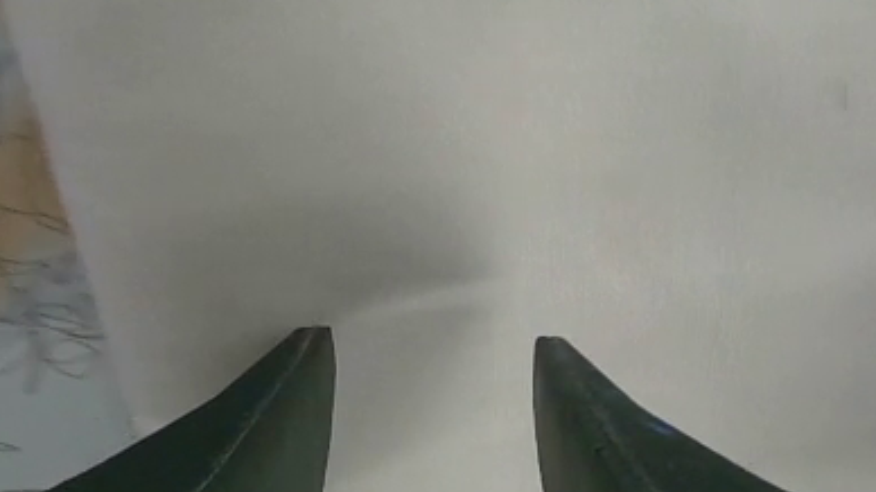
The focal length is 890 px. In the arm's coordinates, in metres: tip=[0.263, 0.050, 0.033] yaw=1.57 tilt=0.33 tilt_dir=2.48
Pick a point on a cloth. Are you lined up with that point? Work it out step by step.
Cloth: pixel (635, 34)
Going straight down, the gripper lands at: (410, 285)
Error right in the image ~ 0.037 m
Error up in the image ~ 0.047 m
Image right, in the arm's axes = (cos(yaw), sin(yaw)) = (cos(1.57), sin(1.57)) = (0.001, 1.000)
Image up, in the arm's axes = (-sin(yaw), cos(yaw)) = (-1.000, 0.001)
Move = error right * image right + error up * image up = 0.037 * (0.001, 1.000) + 0.047 * (-1.000, 0.001) = (-0.047, 0.037) m
New position = tip + move = (0.263, 0.050) + (-0.047, 0.037) = (0.216, 0.087) m
Distance to move = sqrt((-0.047)**2 + 0.037**2) = 0.060 m
Lined up (within 0.02 m)? 0.060 >= 0.02, so no
